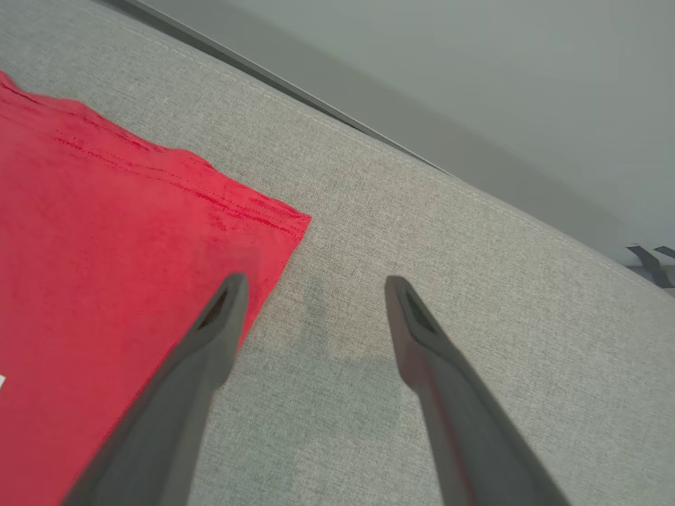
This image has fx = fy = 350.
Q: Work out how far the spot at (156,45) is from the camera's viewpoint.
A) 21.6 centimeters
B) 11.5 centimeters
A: A
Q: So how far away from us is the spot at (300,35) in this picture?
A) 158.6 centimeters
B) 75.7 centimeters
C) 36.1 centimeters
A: C
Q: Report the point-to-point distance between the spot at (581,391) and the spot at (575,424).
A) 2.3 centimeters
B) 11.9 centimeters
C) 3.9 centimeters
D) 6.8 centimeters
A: A
